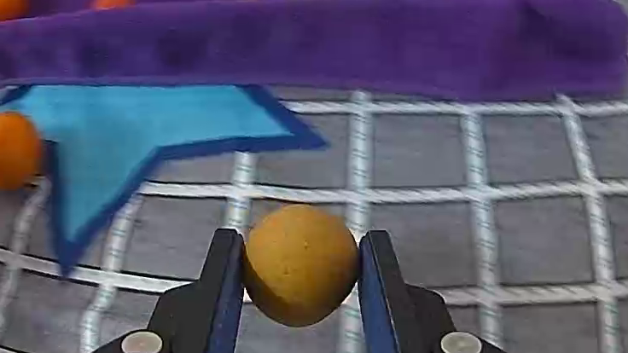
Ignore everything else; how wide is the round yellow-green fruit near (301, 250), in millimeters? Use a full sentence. The round yellow-green fruit near (301, 250) is approximately 24 mm in width.
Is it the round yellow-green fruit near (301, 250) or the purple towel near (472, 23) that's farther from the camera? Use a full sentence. As for the round yellow-green fruit near (301, 250) and the purple towel near (472, 23), the farther away is the purple towel.
